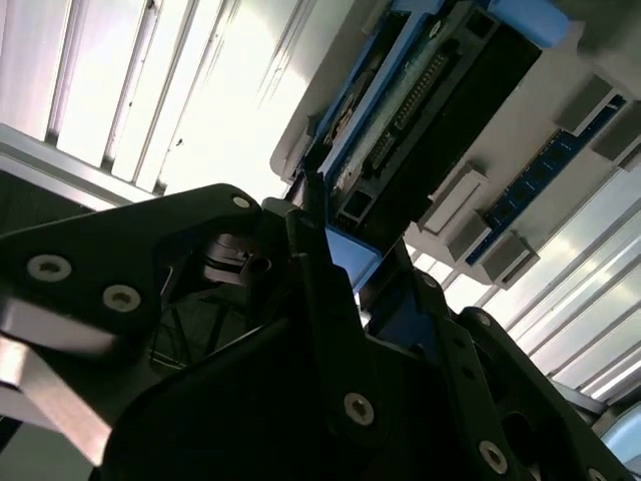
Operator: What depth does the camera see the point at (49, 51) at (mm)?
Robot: 250 mm
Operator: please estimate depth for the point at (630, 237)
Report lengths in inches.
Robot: 12 in
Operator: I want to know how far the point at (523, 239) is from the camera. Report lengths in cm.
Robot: 30 cm
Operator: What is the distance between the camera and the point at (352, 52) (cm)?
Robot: 24 cm
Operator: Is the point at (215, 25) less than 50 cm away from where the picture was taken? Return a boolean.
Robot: True
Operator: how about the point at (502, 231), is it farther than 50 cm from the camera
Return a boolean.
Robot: False
